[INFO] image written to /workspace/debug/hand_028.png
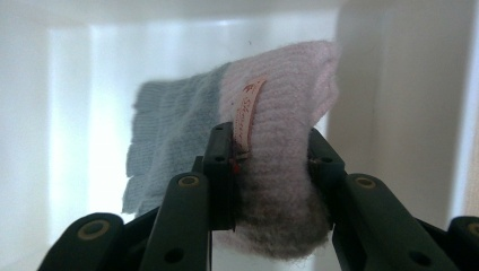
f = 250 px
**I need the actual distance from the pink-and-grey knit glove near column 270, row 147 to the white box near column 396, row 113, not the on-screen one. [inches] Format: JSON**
{"value_in": 4.2}

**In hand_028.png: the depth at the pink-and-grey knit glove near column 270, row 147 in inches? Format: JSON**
{"value_in": 3.4}

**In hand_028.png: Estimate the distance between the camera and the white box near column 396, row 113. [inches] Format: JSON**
{"value_in": 5.9}

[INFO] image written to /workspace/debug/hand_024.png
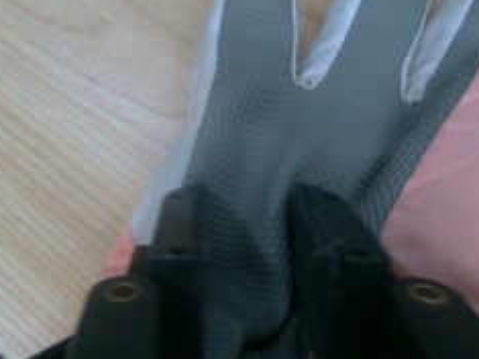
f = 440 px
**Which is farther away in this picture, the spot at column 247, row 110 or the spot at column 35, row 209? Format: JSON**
{"value": "spot at column 35, row 209"}

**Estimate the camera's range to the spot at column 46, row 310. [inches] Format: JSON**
{"value_in": 4.3}

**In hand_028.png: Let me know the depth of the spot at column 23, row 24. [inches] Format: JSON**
{"value_in": 8.1}

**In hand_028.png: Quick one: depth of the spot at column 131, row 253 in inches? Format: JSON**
{"value_in": 2.4}

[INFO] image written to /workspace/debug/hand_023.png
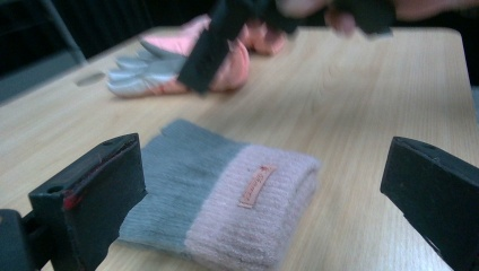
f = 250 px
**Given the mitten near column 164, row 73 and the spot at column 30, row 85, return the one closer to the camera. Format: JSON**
{"value": "mitten near column 164, row 73"}

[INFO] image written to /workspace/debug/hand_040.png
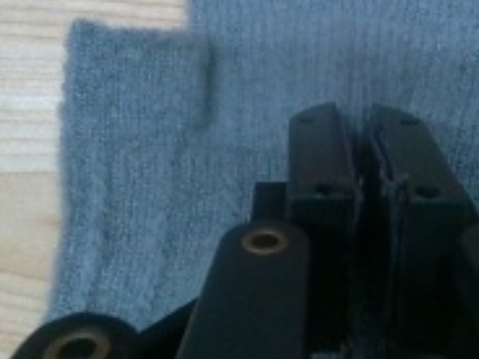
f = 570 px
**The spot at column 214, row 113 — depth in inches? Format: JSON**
{"value_in": 3.9}

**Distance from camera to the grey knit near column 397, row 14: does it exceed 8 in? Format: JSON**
{"value": false}

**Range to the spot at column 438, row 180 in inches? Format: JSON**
{"value_in": 3.0}

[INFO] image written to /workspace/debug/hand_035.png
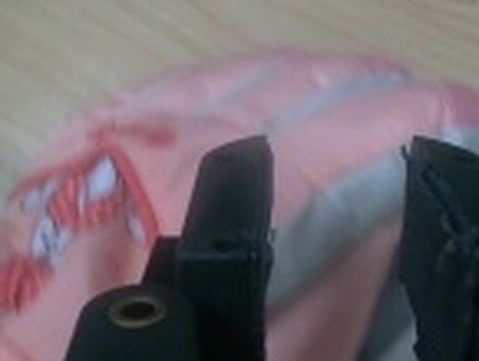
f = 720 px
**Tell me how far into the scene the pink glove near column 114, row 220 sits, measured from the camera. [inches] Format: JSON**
{"value_in": 5.6}

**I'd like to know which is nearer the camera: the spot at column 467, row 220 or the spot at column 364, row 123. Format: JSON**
{"value": "spot at column 467, row 220"}

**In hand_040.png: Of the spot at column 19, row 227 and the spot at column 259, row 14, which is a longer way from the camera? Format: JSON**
{"value": "spot at column 19, row 227"}

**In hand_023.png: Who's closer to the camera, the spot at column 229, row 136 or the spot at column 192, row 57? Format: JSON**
{"value": "spot at column 192, row 57"}

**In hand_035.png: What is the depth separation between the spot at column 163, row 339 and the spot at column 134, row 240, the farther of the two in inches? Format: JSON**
{"value_in": 2.9}

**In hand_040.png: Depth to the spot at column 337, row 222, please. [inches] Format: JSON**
{"value_in": 2.9}

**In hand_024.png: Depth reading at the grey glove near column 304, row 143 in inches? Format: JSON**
{"value_in": 3.9}

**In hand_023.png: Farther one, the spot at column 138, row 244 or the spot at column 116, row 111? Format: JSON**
{"value": "spot at column 116, row 111"}

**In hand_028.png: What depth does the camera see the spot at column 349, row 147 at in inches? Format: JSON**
{"value_in": 6.2}

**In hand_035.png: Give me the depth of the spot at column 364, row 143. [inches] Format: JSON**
{"value_in": 6.3}

